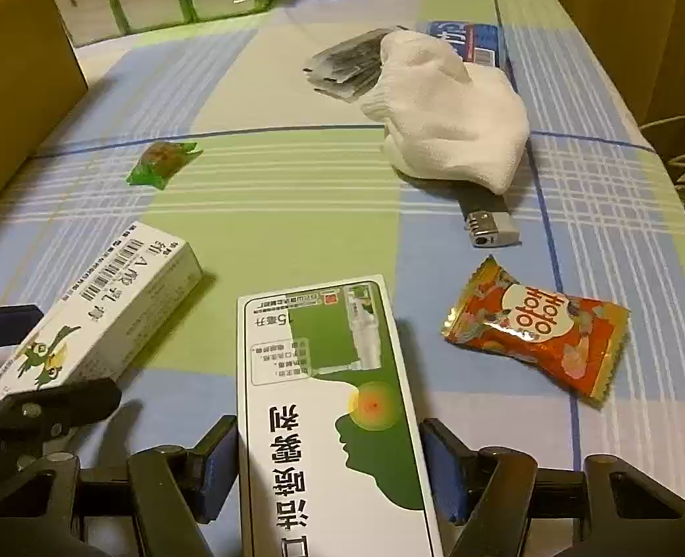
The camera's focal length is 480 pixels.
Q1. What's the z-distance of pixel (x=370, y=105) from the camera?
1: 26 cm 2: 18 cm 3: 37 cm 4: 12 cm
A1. 1

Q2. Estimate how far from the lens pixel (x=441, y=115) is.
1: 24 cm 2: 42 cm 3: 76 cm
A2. 1

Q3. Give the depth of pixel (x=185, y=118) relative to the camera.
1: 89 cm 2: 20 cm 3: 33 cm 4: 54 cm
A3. 3

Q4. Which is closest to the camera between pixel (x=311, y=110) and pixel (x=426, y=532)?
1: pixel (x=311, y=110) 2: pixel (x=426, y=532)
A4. 2

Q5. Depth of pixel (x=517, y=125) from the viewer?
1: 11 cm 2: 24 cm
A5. 2

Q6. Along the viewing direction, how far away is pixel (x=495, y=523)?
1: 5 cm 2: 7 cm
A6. 2

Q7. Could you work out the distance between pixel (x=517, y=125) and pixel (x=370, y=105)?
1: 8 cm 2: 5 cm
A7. 1

